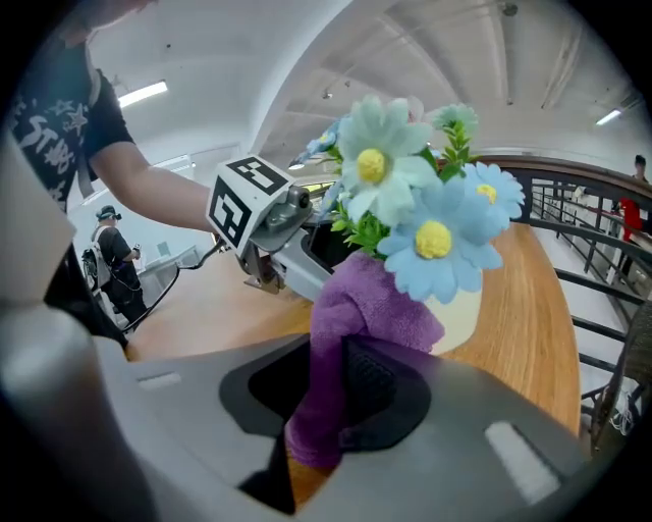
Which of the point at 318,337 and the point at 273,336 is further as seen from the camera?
the point at 273,336

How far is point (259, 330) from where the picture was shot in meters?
0.172

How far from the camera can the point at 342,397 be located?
3.40 inches

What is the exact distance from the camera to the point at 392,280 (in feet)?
0.330

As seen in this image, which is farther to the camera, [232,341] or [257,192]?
[232,341]

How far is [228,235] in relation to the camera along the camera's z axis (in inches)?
5.53

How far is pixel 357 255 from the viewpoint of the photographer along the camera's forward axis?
0.359 feet

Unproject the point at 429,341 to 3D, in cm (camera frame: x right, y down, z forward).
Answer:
(7.1, 5.8, 8.9)

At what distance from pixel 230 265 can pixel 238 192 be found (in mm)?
432

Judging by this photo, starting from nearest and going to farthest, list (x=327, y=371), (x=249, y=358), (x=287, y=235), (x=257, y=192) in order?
(x=249, y=358) < (x=327, y=371) < (x=257, y=192) < (x=287, y=235)

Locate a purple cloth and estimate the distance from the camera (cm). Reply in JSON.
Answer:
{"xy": [333, 316], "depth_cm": 9.8}

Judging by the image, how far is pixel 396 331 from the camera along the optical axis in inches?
3.69

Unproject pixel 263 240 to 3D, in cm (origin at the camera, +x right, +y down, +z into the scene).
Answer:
(-6.2, -1.8, 13.9)

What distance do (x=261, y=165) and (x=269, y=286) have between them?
0.147m

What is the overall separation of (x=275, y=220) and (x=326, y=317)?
4.17 inches

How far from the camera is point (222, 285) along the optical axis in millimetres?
319

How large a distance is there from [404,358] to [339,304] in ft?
0.171

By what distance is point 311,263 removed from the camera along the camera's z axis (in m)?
0.144
